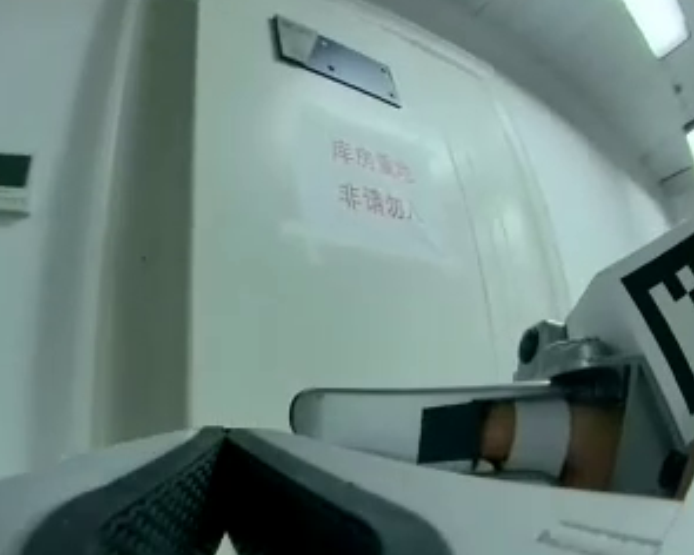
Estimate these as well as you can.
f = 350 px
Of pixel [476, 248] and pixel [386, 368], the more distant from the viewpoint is pixel [476, 248].
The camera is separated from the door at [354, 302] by 48 centimetres.
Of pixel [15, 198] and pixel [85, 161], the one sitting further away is pixel [85, 161].
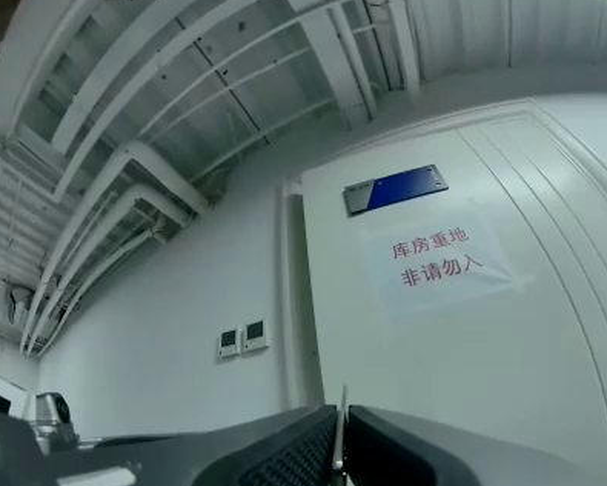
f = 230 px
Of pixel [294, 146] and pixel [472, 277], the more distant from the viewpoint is pixel [294, 146].
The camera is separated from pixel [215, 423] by 53 centimetres.
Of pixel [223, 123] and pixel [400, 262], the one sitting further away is pixel [223, 123].
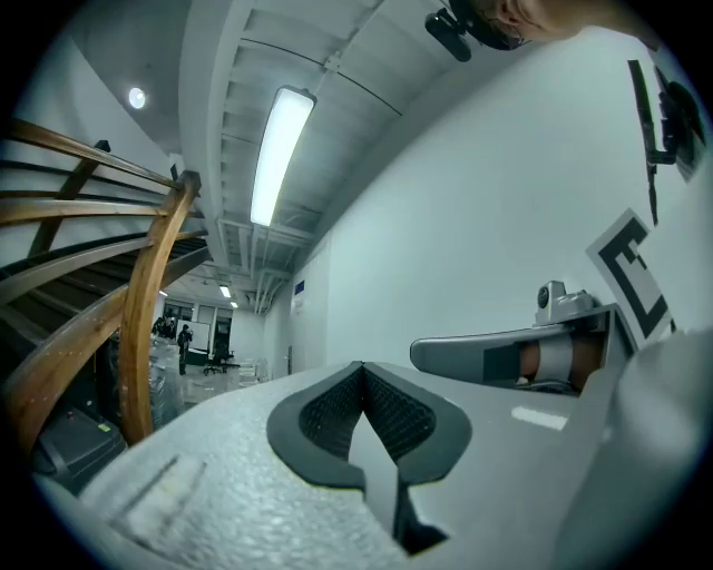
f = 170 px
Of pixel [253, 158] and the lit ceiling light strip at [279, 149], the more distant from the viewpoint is pixel [253, 158].
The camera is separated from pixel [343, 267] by 106 centimetres.
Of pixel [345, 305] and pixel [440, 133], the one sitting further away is pixel [345, 305].
